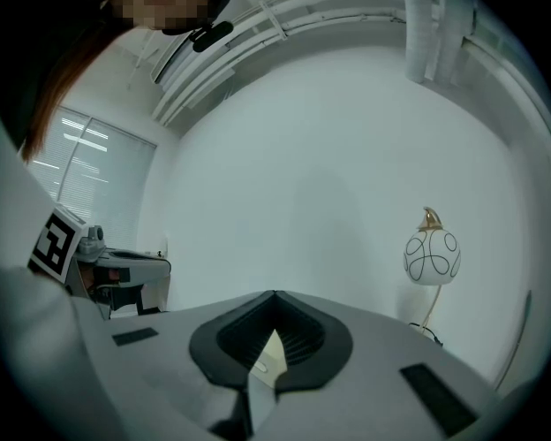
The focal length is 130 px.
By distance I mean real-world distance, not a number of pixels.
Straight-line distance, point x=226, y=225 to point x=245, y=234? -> 15.8 cm
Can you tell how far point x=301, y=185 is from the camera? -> 56.9 cm
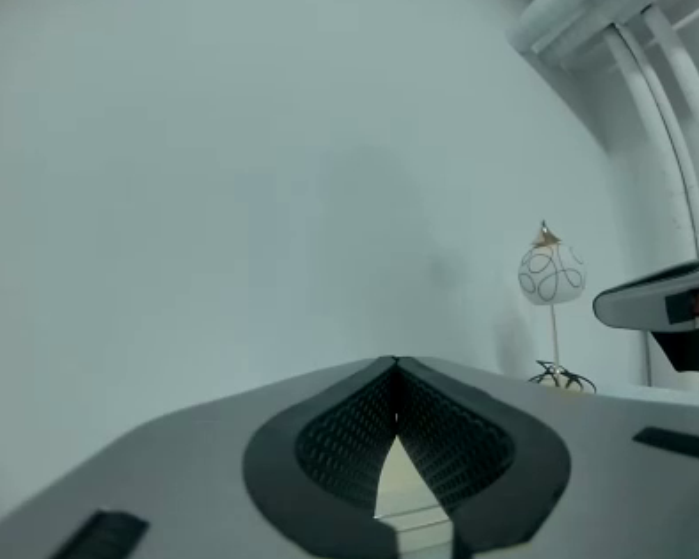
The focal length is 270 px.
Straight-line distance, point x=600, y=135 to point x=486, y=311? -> 112.3 cm
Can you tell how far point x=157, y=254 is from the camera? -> 48.0 cm
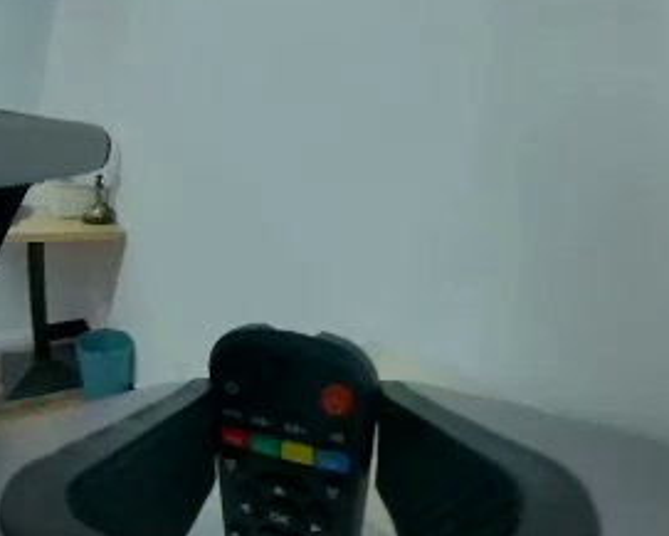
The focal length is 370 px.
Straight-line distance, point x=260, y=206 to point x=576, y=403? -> 66.9 cm
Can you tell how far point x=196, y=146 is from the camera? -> 93.6 cm
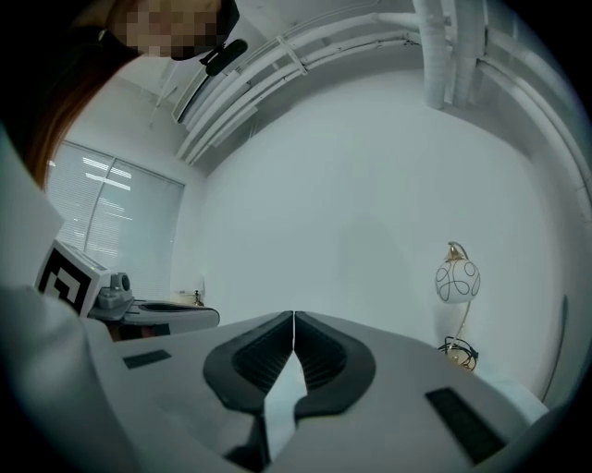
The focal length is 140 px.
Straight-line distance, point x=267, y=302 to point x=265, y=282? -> 12.6 cm
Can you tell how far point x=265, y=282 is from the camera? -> 84.8 cm
